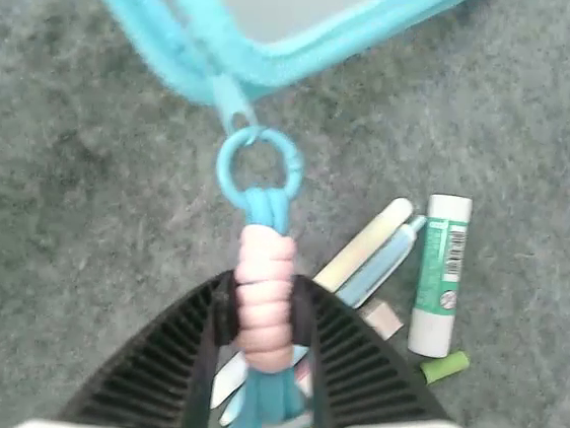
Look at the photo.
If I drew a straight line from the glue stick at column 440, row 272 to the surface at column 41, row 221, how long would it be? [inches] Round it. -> About 8 inches.
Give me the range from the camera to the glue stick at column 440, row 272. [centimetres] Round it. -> About 23 centimetres.
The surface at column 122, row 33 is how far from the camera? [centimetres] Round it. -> About 22 centimetres.
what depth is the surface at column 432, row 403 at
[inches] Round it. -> About 3 inches.
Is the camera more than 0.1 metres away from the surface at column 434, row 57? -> Yes.
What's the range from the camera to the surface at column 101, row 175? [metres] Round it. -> About 0.22 metres.
